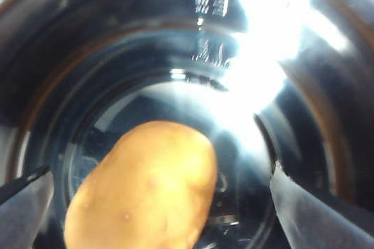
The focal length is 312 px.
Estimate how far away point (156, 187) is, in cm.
13.0
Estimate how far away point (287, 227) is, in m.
0.118
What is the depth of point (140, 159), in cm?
13.5
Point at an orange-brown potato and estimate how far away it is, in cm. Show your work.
Location: (150, 183)
Endpoints: (84, 181), (198, 234)
Size in the image = √((198 - 84)² + (234 - 181)²) = 126 px
Real size ≈ 5.5 cm
Depth = focal length × real size / size in the image = 312 × 5.5 / 126 = 13.6 cm
